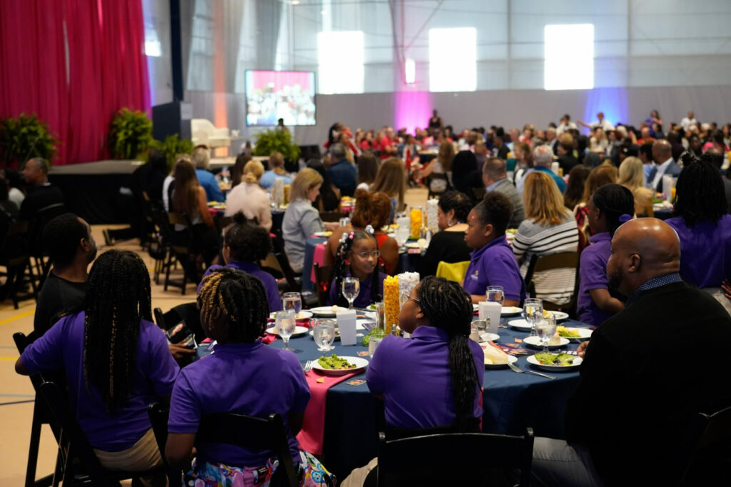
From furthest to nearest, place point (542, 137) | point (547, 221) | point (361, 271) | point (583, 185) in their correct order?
point (542, 137) → point (583, 185) → point (547, 221) → point (361, 271)

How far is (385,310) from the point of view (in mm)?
3893

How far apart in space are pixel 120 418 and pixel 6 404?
108 inches

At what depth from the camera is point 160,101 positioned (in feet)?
65.7

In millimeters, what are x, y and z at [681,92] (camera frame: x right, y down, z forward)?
(9706, -4639, 24797)

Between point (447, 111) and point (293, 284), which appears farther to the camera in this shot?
point (447, 111)

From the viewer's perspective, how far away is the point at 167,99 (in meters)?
20.3

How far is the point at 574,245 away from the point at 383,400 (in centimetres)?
316

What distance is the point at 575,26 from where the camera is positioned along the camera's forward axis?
25.1m

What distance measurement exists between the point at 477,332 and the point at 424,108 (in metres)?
23.4

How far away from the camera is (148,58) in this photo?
19281mm

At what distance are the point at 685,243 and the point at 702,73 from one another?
2270cm

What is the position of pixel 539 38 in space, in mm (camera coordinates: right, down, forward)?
(5425, -6383, 25188)

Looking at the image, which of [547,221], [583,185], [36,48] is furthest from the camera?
[36,48]

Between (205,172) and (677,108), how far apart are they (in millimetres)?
19306

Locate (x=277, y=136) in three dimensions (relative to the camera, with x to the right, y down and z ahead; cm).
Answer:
(-174, -211, 1597)

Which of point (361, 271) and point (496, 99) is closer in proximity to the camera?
point (361, 271)

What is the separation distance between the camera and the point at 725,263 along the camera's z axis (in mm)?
4355

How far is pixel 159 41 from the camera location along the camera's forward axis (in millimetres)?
19844

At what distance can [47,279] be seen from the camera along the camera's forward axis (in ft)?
12.1

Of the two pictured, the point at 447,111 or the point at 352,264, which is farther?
the point at 447,111

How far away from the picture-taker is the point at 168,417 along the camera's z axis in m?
2.76

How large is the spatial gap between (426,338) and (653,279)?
0.80m
